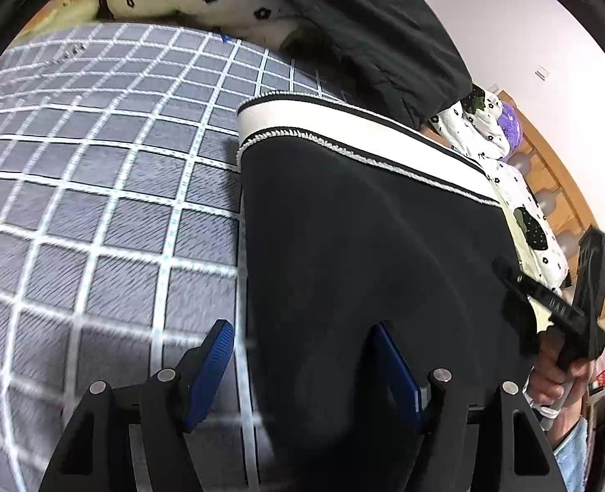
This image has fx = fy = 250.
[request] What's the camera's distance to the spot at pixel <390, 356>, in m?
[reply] 0.090 m
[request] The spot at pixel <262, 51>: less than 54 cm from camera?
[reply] yes
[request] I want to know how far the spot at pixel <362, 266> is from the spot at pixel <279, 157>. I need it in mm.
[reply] 69 mm
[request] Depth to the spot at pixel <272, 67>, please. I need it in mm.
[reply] 274 mm
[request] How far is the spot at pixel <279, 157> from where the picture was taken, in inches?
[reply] 4.9 in
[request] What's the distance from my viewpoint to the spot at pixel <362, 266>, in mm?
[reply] 122 mm
